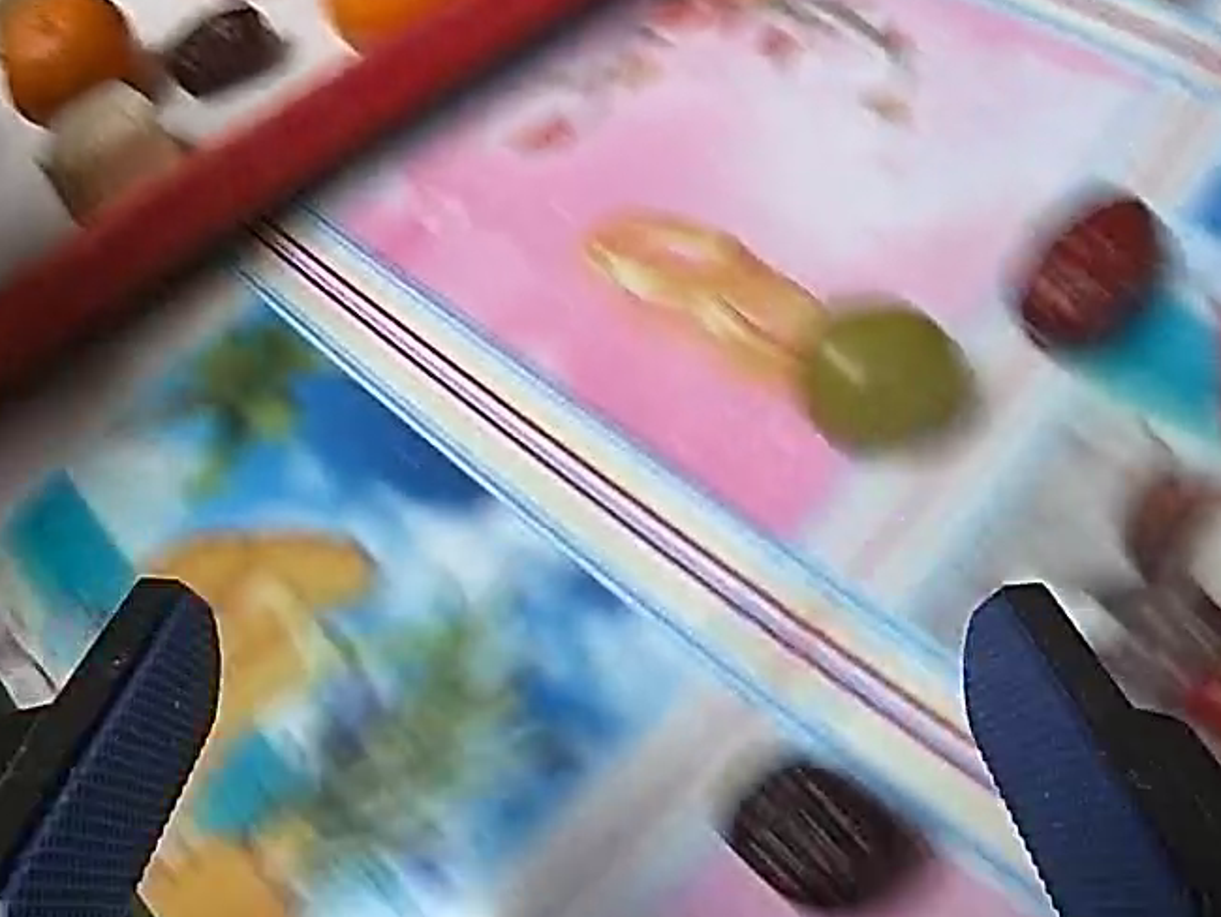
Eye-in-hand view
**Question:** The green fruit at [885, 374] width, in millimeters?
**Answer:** 27mm.

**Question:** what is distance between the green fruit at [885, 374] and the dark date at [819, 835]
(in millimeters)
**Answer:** 70mm.

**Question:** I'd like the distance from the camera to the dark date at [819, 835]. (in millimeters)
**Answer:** 135mm.

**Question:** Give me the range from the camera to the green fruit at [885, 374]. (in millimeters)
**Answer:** 172mm.

